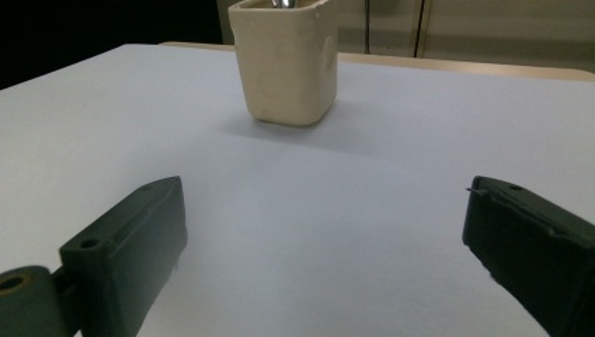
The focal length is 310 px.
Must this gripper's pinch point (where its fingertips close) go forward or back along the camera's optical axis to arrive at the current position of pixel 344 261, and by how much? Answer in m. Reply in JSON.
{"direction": "forward", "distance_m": 0.066}

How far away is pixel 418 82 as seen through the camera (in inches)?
14.40

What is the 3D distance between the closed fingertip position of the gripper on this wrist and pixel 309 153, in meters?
0.156

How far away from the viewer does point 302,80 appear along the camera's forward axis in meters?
0.268

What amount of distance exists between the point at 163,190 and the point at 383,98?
0.986 ft

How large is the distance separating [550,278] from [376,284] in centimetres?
10.9

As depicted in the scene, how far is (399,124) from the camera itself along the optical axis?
0.293 metres

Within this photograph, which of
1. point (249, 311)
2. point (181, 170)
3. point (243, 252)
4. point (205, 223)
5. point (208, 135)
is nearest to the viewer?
point (249, 311)

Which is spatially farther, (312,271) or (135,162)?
(135,162)

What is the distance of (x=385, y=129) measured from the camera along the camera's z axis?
288mm

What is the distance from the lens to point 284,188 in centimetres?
23.5

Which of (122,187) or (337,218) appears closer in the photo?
(337,218)

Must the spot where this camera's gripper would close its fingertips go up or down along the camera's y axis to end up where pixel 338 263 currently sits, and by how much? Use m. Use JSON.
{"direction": "down", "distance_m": 0.049}

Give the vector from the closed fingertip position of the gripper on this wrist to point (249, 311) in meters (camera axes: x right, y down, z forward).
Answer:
(-0.034, 0.069, 0.049)

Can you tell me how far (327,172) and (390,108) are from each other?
12.3cm

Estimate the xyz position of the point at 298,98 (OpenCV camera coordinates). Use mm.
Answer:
(1, -62, 278)

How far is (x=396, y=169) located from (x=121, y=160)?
0.248 meters

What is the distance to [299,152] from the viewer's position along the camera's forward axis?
271 millimetres

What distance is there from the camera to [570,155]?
23.4 centimetres

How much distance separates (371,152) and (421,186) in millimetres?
55

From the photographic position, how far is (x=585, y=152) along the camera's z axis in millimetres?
235

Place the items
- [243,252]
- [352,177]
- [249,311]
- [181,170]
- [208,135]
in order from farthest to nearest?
[208,135], [181,170], [352,177], [243,252], [249,311]

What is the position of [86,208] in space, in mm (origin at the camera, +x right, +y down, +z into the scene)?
(-165, 32, 236)

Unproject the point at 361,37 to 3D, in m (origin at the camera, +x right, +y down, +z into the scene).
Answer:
(0.307, -0.622, 1.449)

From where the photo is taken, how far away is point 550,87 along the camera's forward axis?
0.323 metres

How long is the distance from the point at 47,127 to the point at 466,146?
1.482 feet

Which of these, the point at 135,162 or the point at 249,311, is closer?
the point at 249,311
